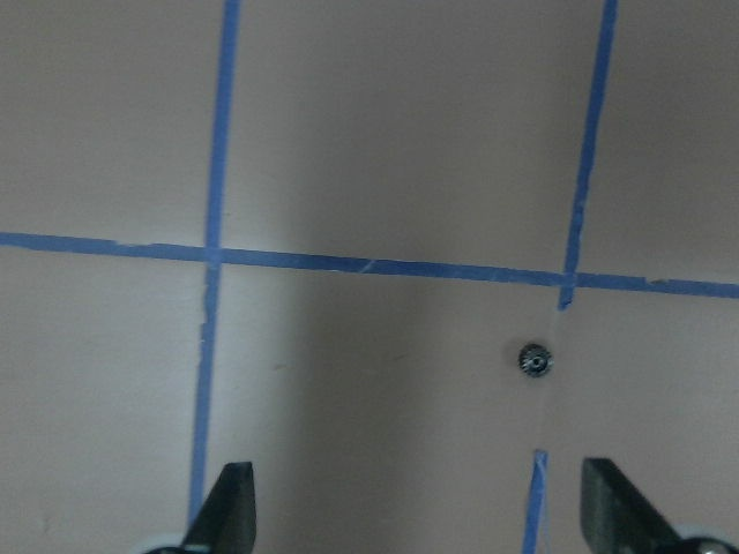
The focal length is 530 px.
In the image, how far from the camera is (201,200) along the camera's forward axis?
1.153 feet

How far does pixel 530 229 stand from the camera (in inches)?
14.32

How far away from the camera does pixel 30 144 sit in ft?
1.122

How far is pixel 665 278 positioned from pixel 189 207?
32.9cm

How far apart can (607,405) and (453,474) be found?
121 millimetres

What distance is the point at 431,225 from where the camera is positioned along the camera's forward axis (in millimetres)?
360

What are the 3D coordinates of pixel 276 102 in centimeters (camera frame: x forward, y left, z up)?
(34.6, 6.3, 11.3)

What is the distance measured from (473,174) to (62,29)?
0.278m

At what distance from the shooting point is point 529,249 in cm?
36.6

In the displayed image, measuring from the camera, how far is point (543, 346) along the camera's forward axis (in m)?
0.374

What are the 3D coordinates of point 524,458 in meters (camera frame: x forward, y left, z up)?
(0.384, -0.108, -0.132)

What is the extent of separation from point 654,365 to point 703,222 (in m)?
0.106

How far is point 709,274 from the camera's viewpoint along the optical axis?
1.226 feet

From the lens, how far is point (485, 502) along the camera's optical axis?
387 mm

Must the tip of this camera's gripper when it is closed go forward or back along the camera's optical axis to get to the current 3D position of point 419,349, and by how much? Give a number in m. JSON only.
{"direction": "forward", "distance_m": 0.210}

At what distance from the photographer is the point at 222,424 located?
0.371 m

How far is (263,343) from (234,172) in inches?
4.57

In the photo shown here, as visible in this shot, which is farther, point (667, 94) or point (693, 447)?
point (693, 447)

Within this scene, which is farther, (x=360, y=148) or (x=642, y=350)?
(x=642, y=350)

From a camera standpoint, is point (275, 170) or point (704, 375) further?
point (704, 375)

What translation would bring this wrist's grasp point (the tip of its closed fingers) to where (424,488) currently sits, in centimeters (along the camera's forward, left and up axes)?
(22.3, -2.4, -9.4)

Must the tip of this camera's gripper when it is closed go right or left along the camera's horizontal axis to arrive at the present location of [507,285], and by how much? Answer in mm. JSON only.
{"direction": "right", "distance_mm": 80}

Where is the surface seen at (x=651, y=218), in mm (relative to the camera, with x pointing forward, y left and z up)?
(367, -190, 39)

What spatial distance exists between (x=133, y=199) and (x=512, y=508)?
34.1 cm

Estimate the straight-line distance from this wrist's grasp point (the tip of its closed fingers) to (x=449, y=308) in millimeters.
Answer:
215
